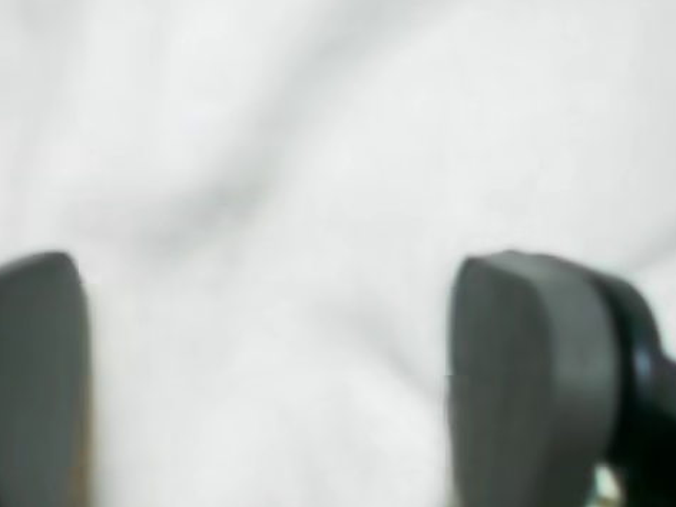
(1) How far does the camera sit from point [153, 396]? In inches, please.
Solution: 5.5 in from the camera.
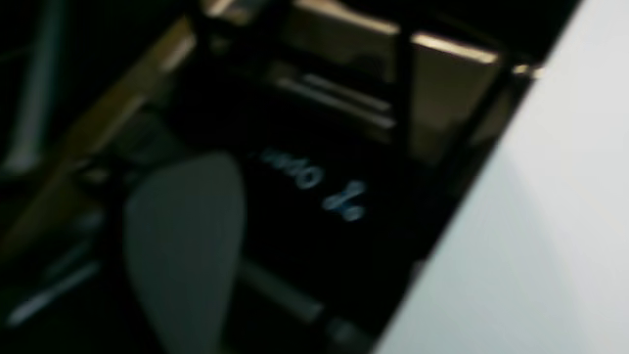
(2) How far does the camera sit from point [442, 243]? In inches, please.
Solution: 10.9 in from the camera.
